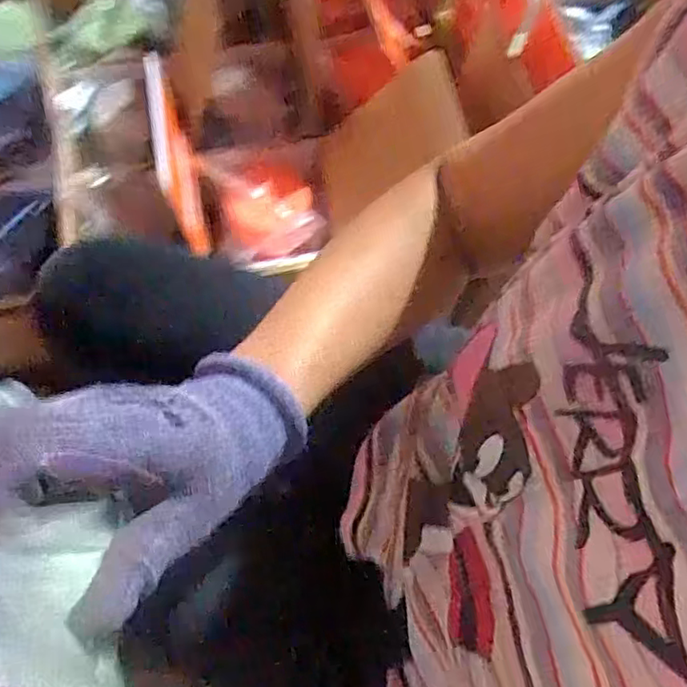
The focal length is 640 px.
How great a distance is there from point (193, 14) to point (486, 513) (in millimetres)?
804

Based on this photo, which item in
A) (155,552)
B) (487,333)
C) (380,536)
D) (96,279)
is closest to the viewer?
(155,552)

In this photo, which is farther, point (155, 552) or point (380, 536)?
point (380, 536)

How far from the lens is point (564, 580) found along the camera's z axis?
246 mm

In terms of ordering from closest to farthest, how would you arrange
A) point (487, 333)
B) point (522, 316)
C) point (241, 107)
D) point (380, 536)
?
1. point (522, 316)
2. point (487, 333)
3. point (380, 536)
4. point (241, 107)

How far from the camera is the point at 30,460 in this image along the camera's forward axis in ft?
0.66

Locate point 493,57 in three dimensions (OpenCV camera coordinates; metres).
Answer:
(0.188, -0.360, 0.830)

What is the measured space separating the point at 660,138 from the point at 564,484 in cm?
13.8

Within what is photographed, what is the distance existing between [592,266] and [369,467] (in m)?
0.24

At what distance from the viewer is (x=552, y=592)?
9.81 inches

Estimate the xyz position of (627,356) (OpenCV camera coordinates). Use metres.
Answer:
(0.108, 0.006, 0.251)

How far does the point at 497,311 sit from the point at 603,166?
0.08 metres

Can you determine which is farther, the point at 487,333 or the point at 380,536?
the point at 380,536

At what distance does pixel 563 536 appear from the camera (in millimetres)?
255

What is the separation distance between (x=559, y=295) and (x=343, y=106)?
638mm

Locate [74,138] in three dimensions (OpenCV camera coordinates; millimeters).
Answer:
(-317, -239, 735)

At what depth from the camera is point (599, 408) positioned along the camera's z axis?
259 mm

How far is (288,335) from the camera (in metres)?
0.34

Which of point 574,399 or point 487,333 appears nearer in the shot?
point 574,399

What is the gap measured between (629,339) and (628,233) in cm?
4.2

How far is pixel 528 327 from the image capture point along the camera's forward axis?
28.9 cm

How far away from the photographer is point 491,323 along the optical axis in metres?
0.33

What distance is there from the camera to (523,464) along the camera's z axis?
11.01 inches
